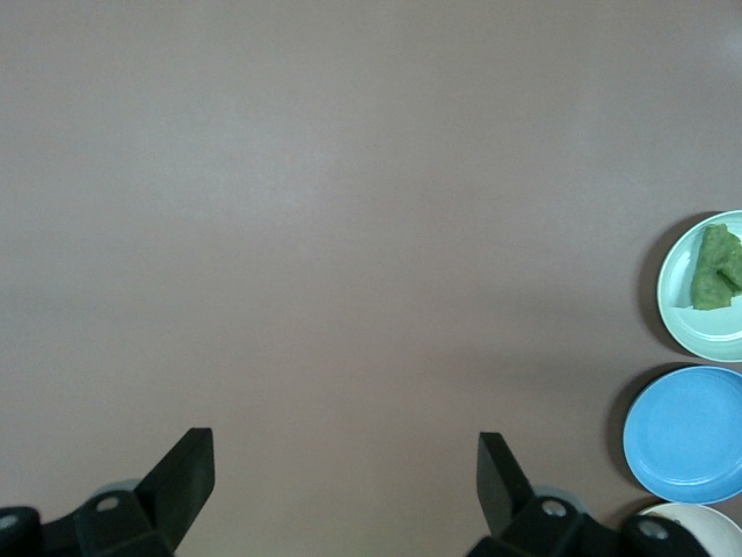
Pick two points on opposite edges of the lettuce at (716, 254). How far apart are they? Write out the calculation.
Real span ≈ 10.7 cm
Endpoints: (716, 224), (716, 308)
Span in pixels = 308 - 224 = 84 px
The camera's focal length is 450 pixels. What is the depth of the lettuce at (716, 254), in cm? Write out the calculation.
Depth = focal length * real span / span in pixels = 450 * 10.7 / 84 = 57.3 cm
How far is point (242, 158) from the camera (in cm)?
60.2
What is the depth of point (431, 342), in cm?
62.3
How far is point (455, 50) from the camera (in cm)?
57.4
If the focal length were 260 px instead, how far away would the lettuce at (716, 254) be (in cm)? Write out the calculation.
Depth = focal length * real span / span in pixels = 260 * 10.7 / 84 = 33.1 cm
